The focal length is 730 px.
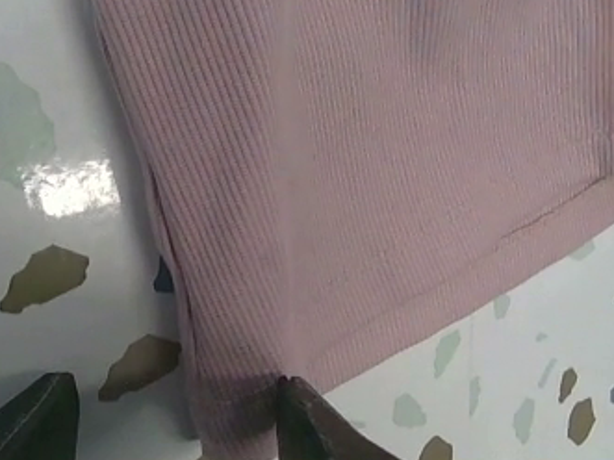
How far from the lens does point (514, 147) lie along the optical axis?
199mm

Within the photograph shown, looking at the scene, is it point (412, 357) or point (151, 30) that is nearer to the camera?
point (151, 30)

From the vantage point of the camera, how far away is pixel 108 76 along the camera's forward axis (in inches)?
5.37

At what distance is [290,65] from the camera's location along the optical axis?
0.14 meters

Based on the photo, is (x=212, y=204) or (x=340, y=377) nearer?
(x=212, y=204)

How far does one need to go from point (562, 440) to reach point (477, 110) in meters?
0.14

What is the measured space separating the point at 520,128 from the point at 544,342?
7.7cm

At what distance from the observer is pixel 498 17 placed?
179mm

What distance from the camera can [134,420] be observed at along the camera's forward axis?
0.515 feet

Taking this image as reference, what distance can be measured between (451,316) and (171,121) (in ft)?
0.35

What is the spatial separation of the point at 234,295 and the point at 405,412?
85 mm

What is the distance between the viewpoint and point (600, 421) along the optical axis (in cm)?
27.1

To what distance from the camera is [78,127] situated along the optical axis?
135 millimetres

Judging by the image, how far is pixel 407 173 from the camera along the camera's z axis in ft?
0.59

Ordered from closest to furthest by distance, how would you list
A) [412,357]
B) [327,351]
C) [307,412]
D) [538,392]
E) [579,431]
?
[307,412], [327,351], [412,357], [538,392], [579,431]

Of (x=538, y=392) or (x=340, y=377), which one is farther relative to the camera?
(x=538, y=392)

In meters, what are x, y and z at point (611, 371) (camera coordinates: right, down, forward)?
(0.107, 0.051, 0.268)

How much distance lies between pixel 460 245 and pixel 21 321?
11.4cm

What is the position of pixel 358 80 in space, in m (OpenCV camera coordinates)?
(0.011, -0.032, 0.162)

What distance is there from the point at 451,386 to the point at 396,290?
1.90 inches

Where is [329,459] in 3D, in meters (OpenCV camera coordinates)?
(0.003, 0.031, 0.097)

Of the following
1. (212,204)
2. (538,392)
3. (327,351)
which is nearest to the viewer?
(212,204)

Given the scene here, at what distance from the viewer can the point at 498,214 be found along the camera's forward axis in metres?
0.20
